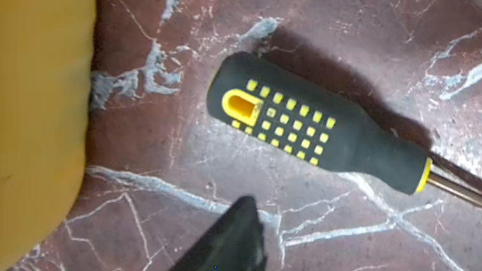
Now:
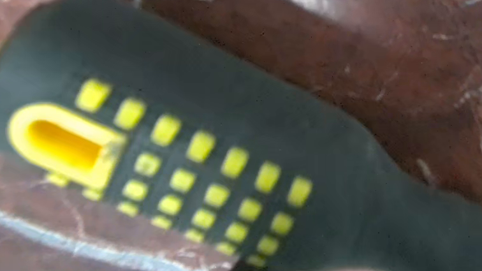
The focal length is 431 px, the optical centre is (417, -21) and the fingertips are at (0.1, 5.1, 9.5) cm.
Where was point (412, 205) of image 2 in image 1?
[384, 136]
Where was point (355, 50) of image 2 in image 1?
[357, 70]
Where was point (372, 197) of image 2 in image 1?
[362, 129]
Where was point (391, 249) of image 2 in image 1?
[374, 155]
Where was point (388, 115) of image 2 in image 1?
[374, 103]
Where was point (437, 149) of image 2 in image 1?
[400, 121]
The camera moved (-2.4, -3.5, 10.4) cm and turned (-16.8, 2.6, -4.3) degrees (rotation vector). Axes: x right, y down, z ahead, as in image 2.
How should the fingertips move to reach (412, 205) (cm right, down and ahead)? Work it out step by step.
Match in image 1: (384, 136)
Lens distortion: small
Corrected for the turn = (384, 136) rotated by (16.8, -2.6, 4.3) degrees = (360, 0)
Shift in y = 0 - 205 = -205 px
Pixels from centre = 0 - (-21) = 21 px
Depth = (focal length * move down - pixels from centre * move ahead) / shift = (431 * (-3.5) - 21 * 10.4) / (-205) = (-1508.5 - 218.4) / (-205) = -1726.9 / (-205) = 8.4 cm
Right of the camera ≈ -0.1 cm
Down from the camera ≈ 4.1 cm
From the fingertips = (right, down, depth) - fingertips = (-0.1, 4.1, 8.4) - (0.1, 5.1, 9.5) = (-0.2, -1.0, -1.1) cm
Between the fingers? maybe
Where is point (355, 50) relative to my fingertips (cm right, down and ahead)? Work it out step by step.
Match in image 1: (357, 70)
Lens distortion: small
Corrected for the turn = (357, 70) rotated by (16.8, -2.6, 4.3) degrees = (336, -63)
Shift in y = -63 - 50 = -113 px
Pixels from centre = -63 - (-21) = -42 px
Depth = (focal length * move down - pixels from centre * move ahead) / shift = (431 * (-3.5) - (-42) * 10.4) / (-113) = (-1508.5 - (-436.8)) / (-113) = -1071.7 / (-113) = 9.5 cm
Right of the camera = (x - centre x) * depth / focal length = (355 - 417) * 9.5 / 431 = -1.4 cm
Down from the camera = (y - centre y) * depth / focal length = (50 - (-21)) * 9.5 / 431 = 1.6 cm
From the fingertips = (right, down, depth) - fingertips = (-1.4, 1.6, 9.5) - (0.1, 5.1, 9.5) = (-1.5, -3.5, 0.0) cm
Between the fingers? no
